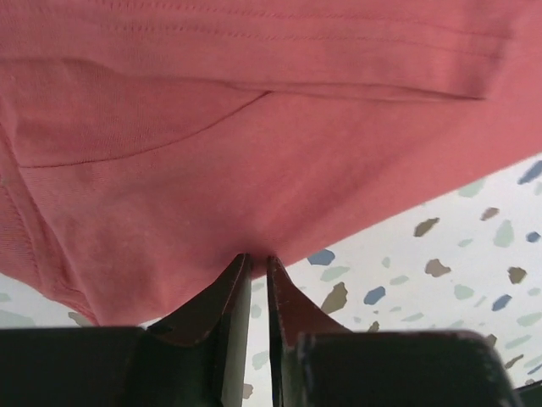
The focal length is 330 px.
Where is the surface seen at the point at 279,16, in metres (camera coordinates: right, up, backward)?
(0.001, 0.065, -0.113)

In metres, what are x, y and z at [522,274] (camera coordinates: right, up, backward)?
(0.162, -0.045, -0.215)

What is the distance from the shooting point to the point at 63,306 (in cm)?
17.1

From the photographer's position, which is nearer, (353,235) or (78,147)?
(78,147)

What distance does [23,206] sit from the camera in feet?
0.434

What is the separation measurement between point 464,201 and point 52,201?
7.69 inches

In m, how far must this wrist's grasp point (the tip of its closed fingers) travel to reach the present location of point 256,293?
0.046

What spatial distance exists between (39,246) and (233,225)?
0.083 metres

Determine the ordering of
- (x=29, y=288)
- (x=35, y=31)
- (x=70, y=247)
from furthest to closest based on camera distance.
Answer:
(x=29, y=288) → (x=70, y=247) → (x=35, y=31)

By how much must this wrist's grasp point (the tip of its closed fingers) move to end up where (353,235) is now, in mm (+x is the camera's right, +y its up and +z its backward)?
(49, 9, -28)

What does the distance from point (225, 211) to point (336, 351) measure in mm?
117

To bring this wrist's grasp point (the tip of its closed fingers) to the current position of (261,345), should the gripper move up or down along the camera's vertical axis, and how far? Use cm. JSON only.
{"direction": "down", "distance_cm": 6.5}

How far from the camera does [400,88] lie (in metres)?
0.133

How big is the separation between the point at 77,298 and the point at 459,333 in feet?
0.554

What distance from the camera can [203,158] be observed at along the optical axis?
133mm

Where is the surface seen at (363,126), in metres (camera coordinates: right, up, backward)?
(0.037, 0.034, -0.141)

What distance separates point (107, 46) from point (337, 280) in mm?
156

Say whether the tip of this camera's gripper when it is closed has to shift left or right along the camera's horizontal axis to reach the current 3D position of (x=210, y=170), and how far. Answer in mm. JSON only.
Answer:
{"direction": "left", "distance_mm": 19}

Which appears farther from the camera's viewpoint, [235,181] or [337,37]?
[235,181]

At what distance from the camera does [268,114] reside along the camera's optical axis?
130 millimetres

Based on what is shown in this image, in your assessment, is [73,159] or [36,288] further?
[36,288]

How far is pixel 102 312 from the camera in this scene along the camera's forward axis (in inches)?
6.05

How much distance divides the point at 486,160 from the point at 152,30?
155mm

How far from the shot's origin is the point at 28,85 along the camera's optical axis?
112mm

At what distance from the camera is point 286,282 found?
4.18 inches

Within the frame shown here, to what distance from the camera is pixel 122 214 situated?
0.138 metres

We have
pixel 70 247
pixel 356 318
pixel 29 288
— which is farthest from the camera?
pixel 356 318
